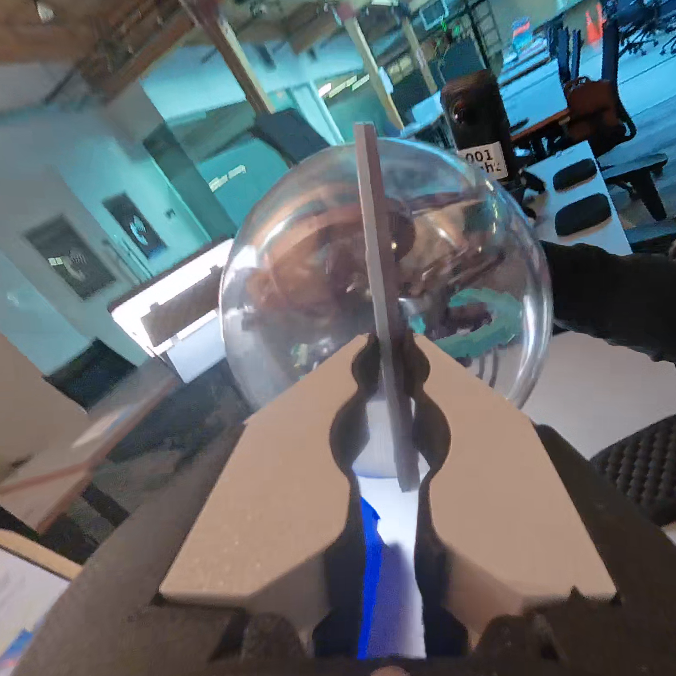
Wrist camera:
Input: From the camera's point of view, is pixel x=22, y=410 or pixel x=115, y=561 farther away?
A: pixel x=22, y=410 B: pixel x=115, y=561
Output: A: pixel x=22, y=410
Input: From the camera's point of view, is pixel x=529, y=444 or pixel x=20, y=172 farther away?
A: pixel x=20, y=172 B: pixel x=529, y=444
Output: A: pixel x=20, y=172
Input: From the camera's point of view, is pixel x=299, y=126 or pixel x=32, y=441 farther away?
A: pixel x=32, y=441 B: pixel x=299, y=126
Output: A: pixel x=32, y=441
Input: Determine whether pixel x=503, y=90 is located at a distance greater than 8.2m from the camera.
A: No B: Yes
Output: A: No
